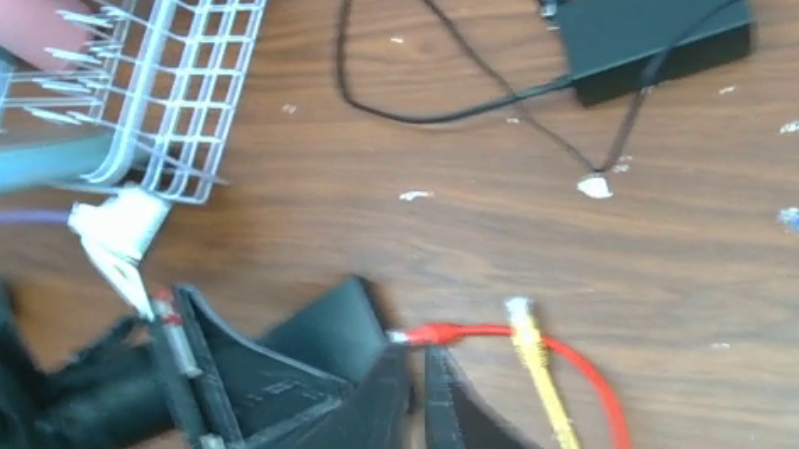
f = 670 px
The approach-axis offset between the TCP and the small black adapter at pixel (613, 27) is 28.7 cm.
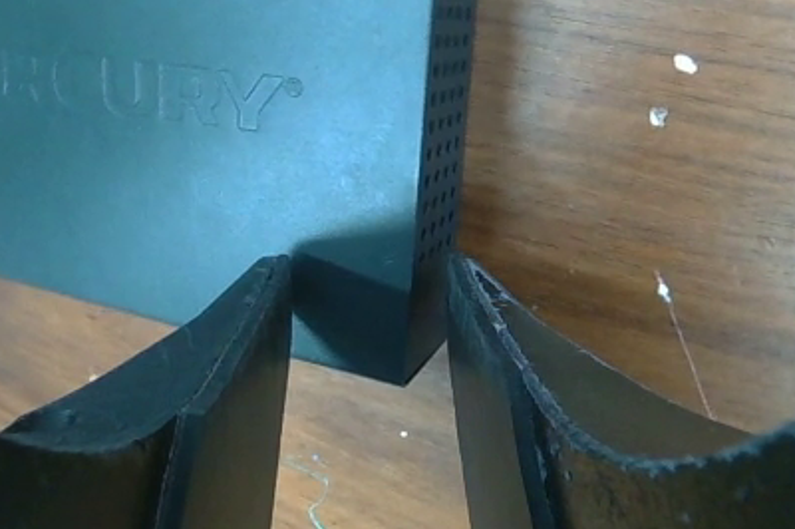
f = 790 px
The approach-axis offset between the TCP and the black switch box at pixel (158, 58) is 3.5 cm.
